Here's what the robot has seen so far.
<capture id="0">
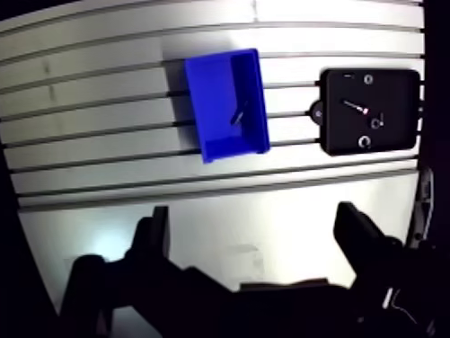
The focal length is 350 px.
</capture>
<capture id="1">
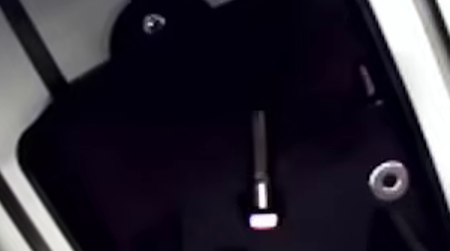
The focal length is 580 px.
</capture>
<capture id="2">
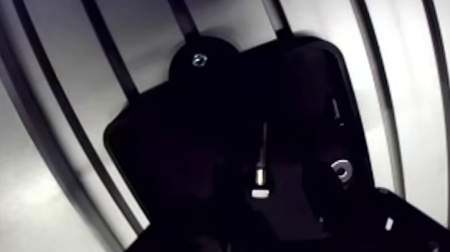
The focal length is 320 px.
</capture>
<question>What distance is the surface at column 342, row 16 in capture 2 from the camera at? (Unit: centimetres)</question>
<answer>Its depth is about 17.0 cm.</answer>
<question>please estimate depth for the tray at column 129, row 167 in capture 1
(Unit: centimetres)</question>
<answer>Looks like 23.4 cm.</answer>
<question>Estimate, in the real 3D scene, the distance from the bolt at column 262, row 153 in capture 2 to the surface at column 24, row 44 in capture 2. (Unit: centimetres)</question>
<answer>The distance is about 17.8 cm.</answer>
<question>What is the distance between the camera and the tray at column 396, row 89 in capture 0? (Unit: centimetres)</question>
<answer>About 56.6 cm from the camera.</answer>
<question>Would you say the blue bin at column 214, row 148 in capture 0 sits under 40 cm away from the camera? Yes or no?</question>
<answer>no</answer>
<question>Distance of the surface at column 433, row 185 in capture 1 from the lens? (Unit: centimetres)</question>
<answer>23.0 cm, roughly.</answer>
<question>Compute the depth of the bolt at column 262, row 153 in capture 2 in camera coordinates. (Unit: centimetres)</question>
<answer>Looks like 19.0 cm.</answer>
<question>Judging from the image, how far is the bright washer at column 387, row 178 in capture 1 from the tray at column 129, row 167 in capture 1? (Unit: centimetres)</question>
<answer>Best guess: 10.8 cm.</answer>
